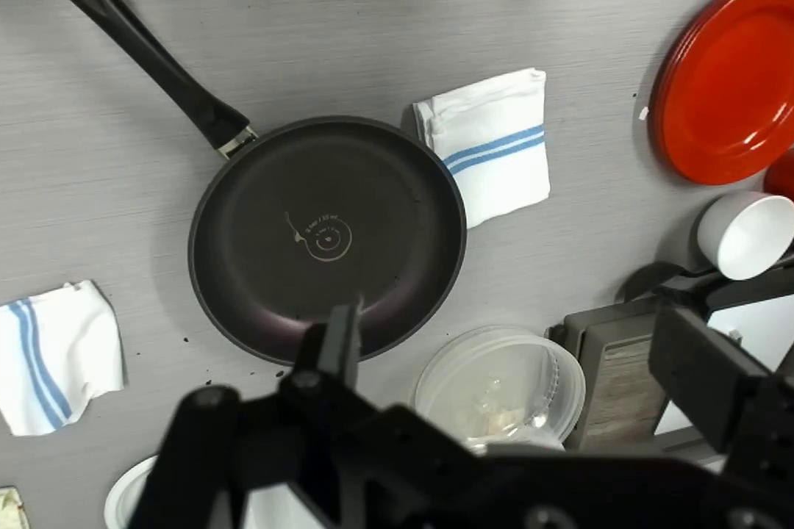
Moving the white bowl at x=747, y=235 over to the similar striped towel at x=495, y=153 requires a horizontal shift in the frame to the left.
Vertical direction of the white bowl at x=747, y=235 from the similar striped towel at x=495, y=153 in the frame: down
